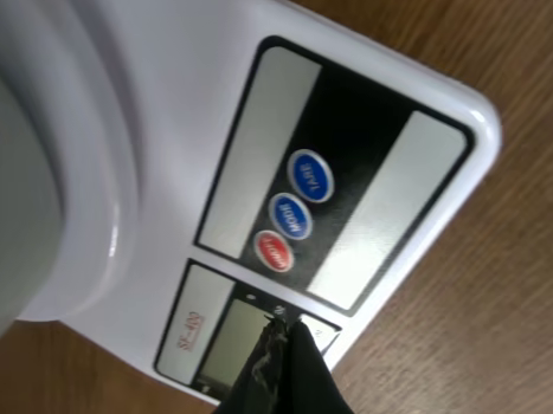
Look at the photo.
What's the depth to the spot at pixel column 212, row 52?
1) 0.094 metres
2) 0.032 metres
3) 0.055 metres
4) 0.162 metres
1

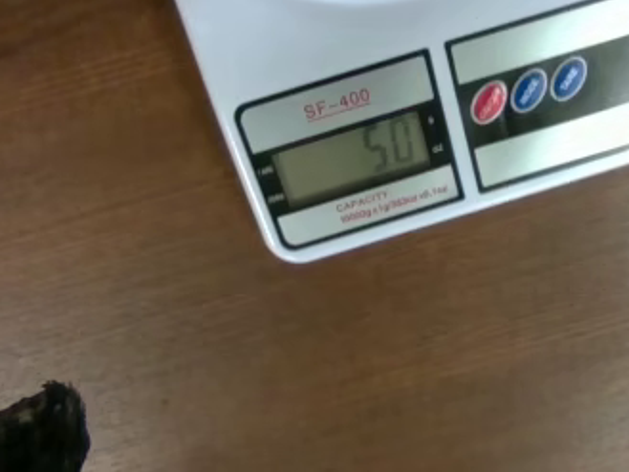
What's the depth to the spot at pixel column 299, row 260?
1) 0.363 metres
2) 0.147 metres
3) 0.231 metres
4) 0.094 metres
3

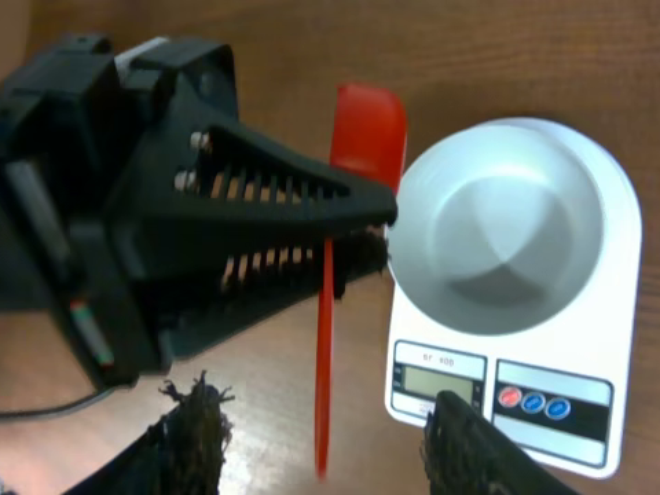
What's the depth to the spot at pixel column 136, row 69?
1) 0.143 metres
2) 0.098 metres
1

